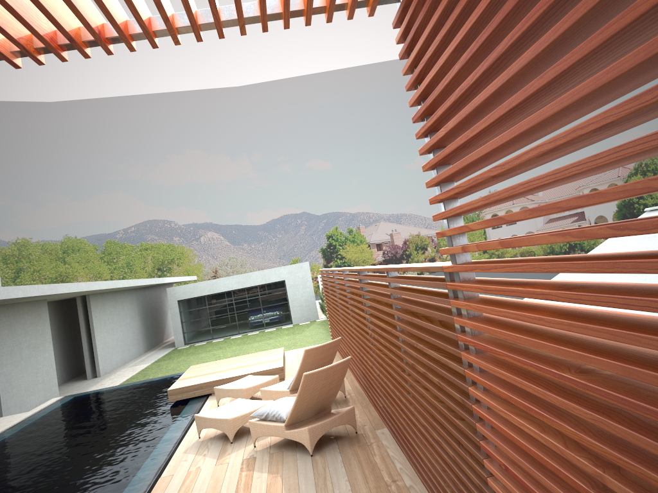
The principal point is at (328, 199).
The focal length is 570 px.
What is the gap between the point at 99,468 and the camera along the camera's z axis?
21.8 feet

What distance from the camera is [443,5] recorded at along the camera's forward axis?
218cm

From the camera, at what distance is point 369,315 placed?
6087 millimetres

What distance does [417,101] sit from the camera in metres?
2.84

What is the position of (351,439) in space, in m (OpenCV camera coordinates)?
(0.23, 2.53, 5.97)

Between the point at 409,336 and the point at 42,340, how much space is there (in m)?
15.2

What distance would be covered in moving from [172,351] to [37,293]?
12853 millimetres

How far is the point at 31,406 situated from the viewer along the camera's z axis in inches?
586

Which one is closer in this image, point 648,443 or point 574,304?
point 648,443

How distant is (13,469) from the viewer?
7373mm

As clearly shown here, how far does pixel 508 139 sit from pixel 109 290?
21.2 meters

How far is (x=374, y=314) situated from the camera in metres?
5.50

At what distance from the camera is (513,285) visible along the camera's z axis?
2.08 metres

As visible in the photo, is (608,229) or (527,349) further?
(527,349)

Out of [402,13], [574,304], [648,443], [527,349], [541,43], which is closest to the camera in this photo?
[648,443]

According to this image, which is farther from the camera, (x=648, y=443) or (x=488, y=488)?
(x=488, y=488)

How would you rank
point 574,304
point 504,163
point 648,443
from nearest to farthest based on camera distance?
point 648,443, point 504,163, point 574,304

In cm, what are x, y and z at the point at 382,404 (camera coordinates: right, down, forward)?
(58, 222, 612)

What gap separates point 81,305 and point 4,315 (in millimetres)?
6507

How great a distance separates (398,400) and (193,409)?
16.4ft

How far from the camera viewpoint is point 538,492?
2107 millimetres

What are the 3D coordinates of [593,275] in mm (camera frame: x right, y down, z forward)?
(5931, 1725, 12737)

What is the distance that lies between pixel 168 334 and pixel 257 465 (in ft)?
92.8
